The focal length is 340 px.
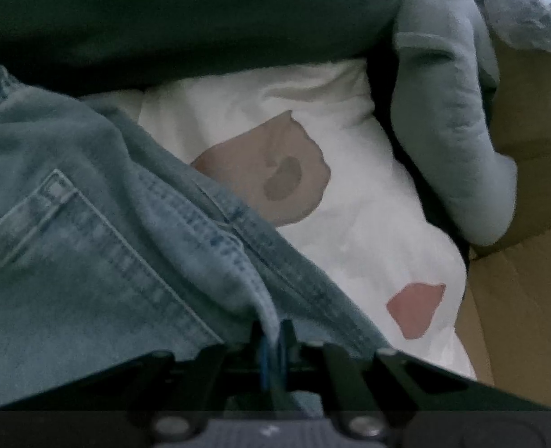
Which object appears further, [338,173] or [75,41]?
[338,173]

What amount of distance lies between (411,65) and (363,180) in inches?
4.12

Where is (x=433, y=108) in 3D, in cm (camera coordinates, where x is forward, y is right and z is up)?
(23.3, 12.5, 9.4)

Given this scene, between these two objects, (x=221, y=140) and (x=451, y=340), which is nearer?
(x=221, y=140)

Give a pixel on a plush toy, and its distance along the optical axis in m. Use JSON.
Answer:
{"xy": [447, 130], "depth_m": 0.235}

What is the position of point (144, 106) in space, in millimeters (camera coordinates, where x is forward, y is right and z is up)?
(217, -94, 86)

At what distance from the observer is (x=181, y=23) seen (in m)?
0.170

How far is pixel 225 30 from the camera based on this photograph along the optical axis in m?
0.186

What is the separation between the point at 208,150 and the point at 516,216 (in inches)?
16.12

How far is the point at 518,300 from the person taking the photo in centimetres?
38.0

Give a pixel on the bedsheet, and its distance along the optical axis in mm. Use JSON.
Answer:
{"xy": [363, 220], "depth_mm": 241}

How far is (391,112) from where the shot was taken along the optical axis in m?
0.273

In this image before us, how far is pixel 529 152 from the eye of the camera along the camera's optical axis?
330 millimetres

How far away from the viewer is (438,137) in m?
0.243

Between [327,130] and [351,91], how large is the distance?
0.055 meters

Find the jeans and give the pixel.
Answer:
(62, 238)

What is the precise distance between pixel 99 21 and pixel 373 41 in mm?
206

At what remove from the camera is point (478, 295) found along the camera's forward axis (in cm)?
43.3

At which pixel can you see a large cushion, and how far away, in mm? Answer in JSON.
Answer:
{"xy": [147, 1], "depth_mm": 149}

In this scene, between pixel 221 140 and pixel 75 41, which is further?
pixel 221 140

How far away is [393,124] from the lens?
27.3 centimetres
